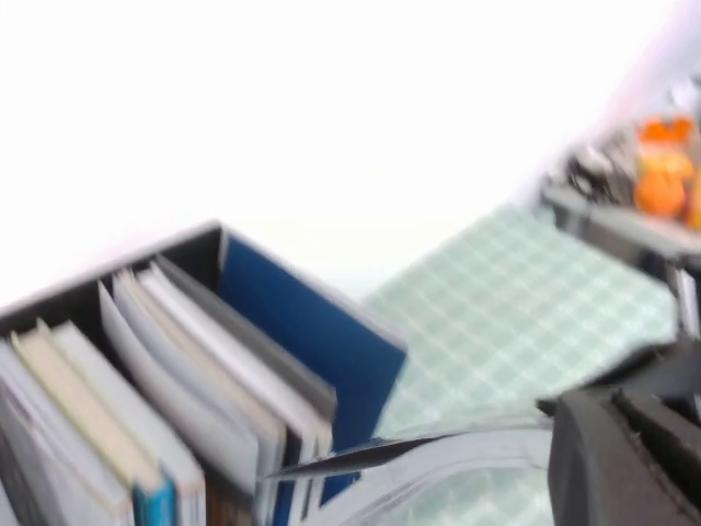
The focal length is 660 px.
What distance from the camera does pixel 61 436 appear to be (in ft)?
1.474

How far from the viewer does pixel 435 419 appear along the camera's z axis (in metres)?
0.815

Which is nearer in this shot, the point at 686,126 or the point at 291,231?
the point at 291,231

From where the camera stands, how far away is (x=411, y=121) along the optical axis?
793 mm

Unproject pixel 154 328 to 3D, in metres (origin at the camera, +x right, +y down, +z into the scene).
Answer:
(-0.151, 0.045, 0.509)

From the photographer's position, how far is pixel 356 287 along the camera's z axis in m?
0.891

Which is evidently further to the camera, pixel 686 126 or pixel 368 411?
pixel 686 126

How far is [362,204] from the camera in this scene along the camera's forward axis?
0.806 m

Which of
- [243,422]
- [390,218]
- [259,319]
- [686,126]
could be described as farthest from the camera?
[686,126]

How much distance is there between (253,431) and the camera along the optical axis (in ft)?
1.479

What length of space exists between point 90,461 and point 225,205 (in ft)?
0.922

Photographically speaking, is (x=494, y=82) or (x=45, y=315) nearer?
(x=45, y=315)

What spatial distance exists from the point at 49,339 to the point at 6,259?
2.72 inches

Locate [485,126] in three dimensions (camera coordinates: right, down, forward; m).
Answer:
(0.184, -0.199, 0.927)

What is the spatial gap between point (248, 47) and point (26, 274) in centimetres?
25.9

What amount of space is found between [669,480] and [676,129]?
1.344 meters

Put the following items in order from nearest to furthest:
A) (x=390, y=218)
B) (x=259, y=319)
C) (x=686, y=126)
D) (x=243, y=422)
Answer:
1. (x=243, y=422)
2. (x=259, y=319)
3. (x=390, y=218)
4. (x=686, y=126)

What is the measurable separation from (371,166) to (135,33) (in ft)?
1.127

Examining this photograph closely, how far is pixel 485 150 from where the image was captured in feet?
3.152

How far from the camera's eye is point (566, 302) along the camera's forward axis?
100.2 centimetres

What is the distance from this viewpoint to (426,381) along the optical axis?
2.829ft

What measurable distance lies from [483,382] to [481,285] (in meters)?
0.203

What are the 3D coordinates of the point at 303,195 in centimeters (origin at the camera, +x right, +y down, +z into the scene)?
(-5.3, -8.0, 72.0)
